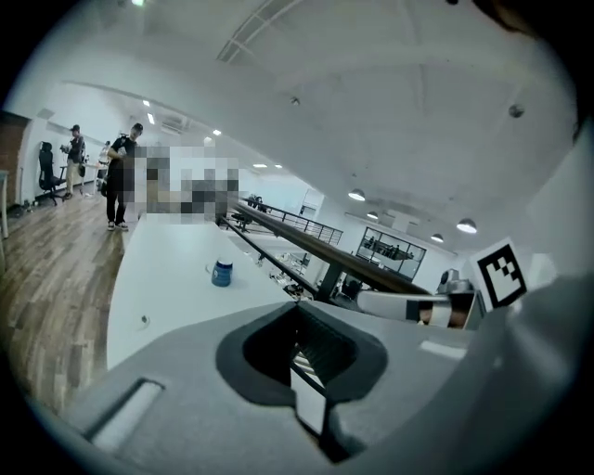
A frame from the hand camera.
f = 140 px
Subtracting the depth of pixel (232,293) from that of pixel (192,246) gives 6 inches.
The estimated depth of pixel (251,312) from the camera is 3 inches.
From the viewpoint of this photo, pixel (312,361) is 3 inches away.
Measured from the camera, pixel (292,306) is 4 inches away.
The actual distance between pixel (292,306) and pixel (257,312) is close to 1 inch.
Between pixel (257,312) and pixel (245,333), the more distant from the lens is pixel (257,312).
